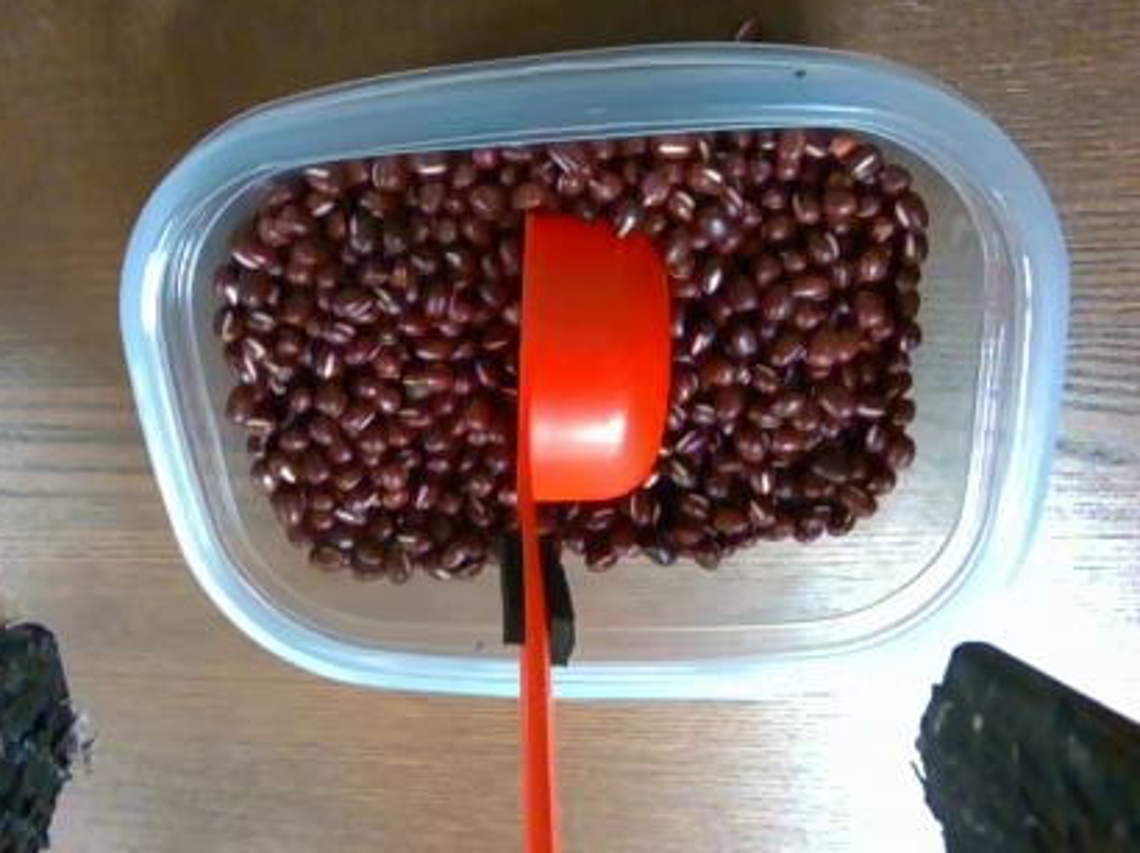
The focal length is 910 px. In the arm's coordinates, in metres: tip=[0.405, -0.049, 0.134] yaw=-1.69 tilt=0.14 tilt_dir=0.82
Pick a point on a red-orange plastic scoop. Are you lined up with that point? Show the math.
Red-orange plastic scoop: at (593, 357)
Where the gripper would land: (556, 401)
Gap right in the picture ~ 0.007 m
Gap up in the picture ~ 0.008 m
Picture right, in the arm's axes = (cos(yaw), sin(yaw)) = (cos(-1.69), sin(-1.69)) = (-0.119, -0.993)
Picture up, in the arm's axes = (-sin(yaw), cos(yaw)) = (0.993, -0.119)
Move = gap right * picture right + gap up * picture up = 0.007 * (-0.119, -0.993) + 0.008 * (0.993, -0.119) = (0.007, -0.008) m
New position = tip + move = (0.405, -0.049) + (0.007, -0.008) = (0.412, -0.057) m
Length of the move = sqrt(0.007**2 + (-0.008)**2) = 0.011 m
Lined up (within 0.02 m)? 0.011 < 0.02, so yes
